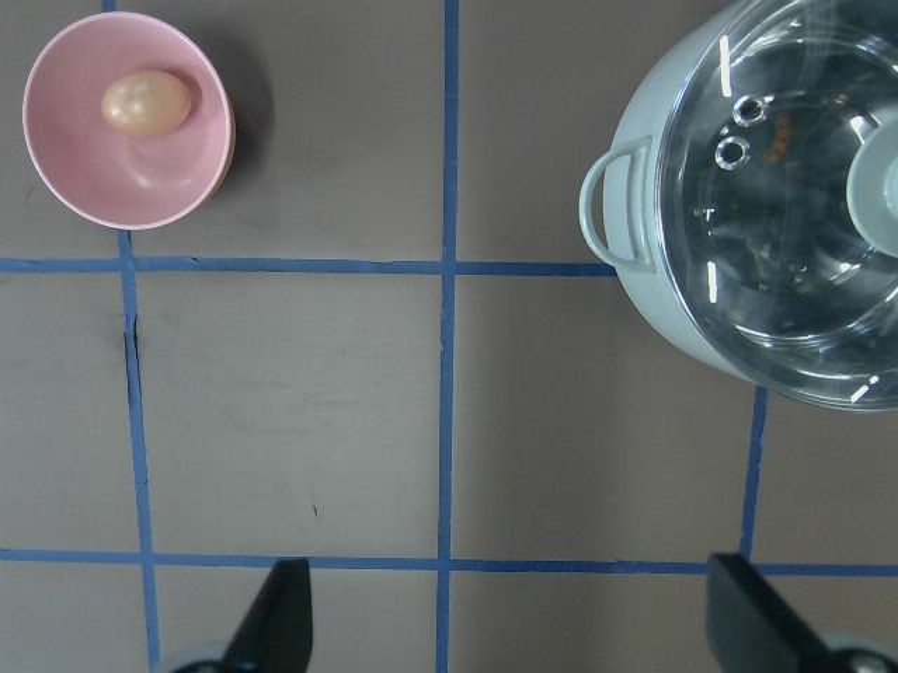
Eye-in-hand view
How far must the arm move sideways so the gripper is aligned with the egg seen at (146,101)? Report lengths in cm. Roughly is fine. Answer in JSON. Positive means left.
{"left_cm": 22}
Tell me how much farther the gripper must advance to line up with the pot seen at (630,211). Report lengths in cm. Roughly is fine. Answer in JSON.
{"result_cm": 21}
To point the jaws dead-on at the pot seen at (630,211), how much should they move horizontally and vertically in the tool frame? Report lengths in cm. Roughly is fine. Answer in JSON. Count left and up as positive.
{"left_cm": -9, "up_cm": 11}
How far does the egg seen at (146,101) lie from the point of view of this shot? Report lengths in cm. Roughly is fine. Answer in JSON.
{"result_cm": 44}
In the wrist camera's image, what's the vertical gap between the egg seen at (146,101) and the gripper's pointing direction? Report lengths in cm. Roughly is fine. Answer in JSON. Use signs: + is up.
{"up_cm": 19}
